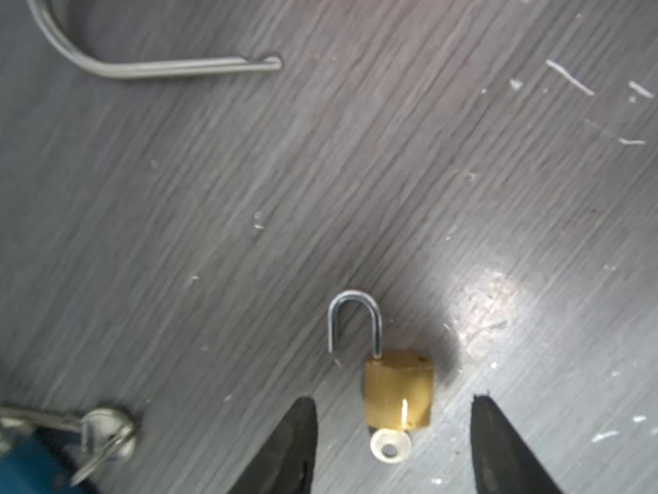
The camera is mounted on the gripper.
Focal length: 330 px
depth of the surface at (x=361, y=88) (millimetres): 89
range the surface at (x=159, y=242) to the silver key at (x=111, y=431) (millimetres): 60
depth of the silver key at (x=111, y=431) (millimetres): 121
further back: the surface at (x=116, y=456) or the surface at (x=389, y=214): surface at (x=116, y=456)
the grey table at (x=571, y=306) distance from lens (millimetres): 95
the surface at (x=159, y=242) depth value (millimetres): 106
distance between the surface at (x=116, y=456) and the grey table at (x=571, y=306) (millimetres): 154
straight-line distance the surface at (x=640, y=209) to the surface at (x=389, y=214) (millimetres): 78
